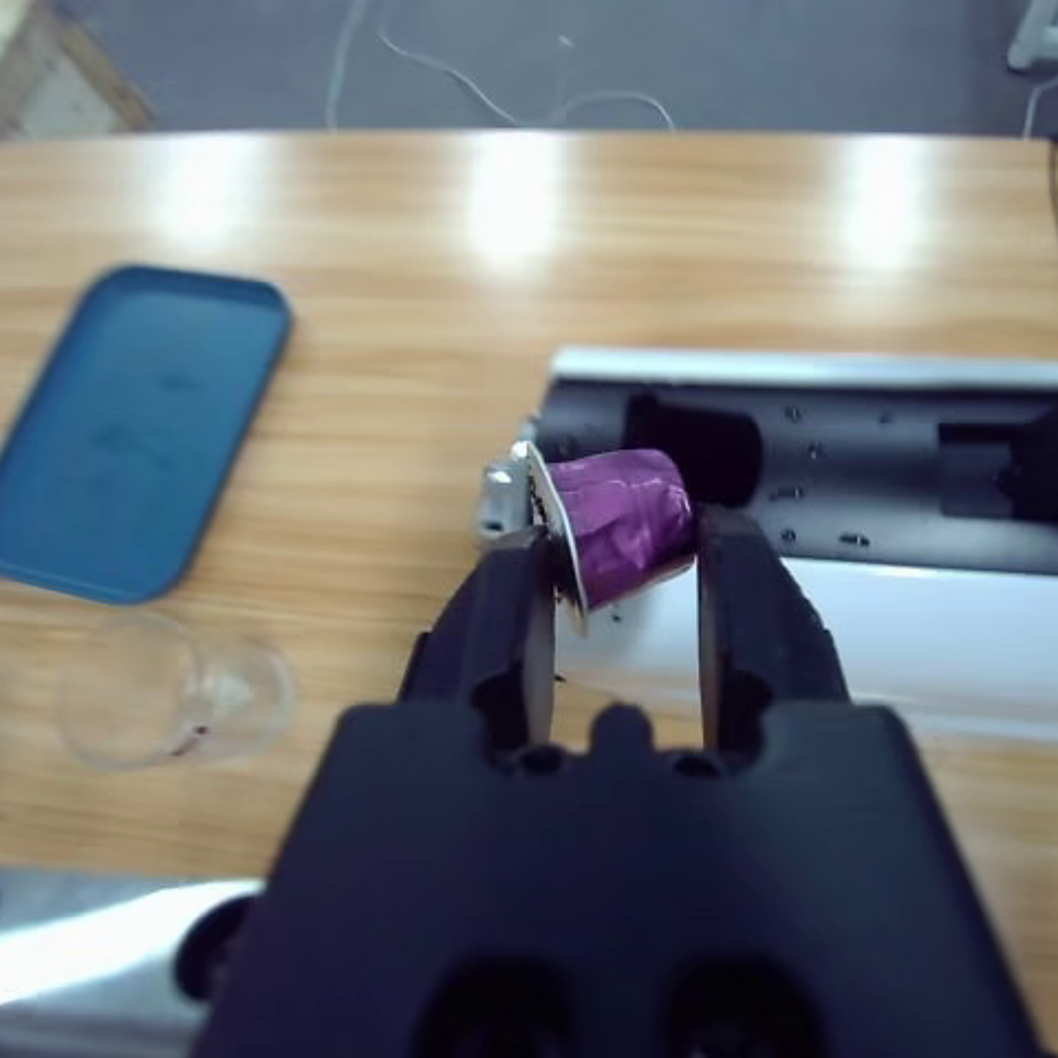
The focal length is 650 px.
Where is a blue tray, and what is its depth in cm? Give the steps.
Location: (95, 505)
Endpoints: (56, 588), (201, 274)
Size in the image = sqrt((201 - 56)**2 + (588 - 274)**2) = 346 px
Real size ~ 23.5 cm
Distance from the camera = focal length * real size / size in the image = 650 * 23.5 / 346 = 44.1 cm
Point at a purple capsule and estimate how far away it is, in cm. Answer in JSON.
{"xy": [629, 494], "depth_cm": 11.6}
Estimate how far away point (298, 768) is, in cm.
36.4
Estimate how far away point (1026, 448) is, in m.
0.159
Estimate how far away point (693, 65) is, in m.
1.477
